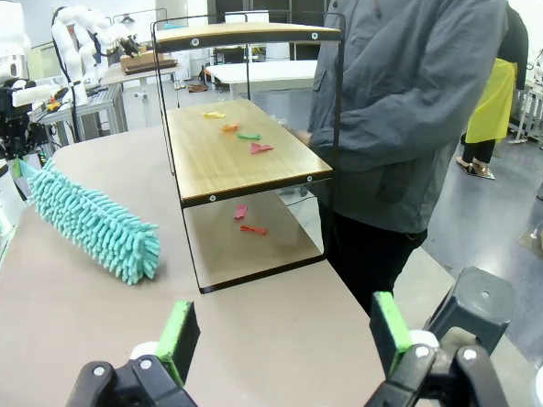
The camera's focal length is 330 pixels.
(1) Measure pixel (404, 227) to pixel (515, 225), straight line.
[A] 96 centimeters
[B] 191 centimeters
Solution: B
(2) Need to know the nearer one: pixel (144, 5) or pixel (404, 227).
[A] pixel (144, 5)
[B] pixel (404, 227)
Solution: B
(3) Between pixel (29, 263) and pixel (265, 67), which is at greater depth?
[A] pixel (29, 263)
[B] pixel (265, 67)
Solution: B
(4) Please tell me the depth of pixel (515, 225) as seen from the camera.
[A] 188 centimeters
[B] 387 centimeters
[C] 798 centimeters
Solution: A
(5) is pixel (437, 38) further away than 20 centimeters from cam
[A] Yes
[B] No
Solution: A
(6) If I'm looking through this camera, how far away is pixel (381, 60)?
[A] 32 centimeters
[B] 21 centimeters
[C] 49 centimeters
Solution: C
